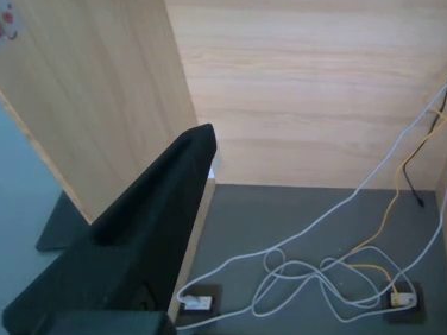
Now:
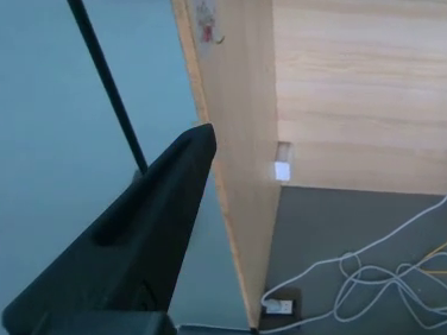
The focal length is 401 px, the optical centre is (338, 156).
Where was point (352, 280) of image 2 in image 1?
[274, 276]
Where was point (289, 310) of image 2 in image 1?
[207, 306]
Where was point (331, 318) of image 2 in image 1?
[248, 314]
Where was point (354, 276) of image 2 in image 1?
[277, 271]
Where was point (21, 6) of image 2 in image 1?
out of view
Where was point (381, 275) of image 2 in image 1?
[303, 269]
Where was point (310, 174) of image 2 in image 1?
[242, 170]
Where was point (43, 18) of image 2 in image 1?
hidden
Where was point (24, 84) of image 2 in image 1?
out of view
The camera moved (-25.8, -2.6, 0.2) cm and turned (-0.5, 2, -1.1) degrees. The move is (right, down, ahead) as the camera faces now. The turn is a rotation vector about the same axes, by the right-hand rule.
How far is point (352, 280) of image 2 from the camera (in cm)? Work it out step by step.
Same point in image 1: (274, 276)
Lens distortion: small
Without the rotation = (274, 276) rotated by (0.5, -2, 1.1) degrees = (257, 272)
Shift in x = 257 - 352 = -95 px
Pixels from centre = 257 - 338 = -81 px
Depth = (focal length * move right - pixels from centre * move ahead) / shift = (401 * (-25.8) - (-81) * 0.2) / (-95) = (-10345.8 - (-16.2)) / (-95) = -10329.6 / (-95) = 108.7 cm
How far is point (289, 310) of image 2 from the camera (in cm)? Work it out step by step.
Same point in image 1: (207, 306)
Lens distortion: small
Without the rotation = (207, 306) rotated by (0.5, -2, 1.1) degrees = (189, 301)
Shift in x = 189 - 289 = -100 px
Pixels from centre = 189 - 338 = -149 px
Depth = (focal length * move right - pixels from centre * move ahead) / shift = (401 * (-25.8) - (-149) * 0.2) / (-100) = (-10345.8 - (-29.8)) / (-100) = -10316 / (-100) = 103.2 cm
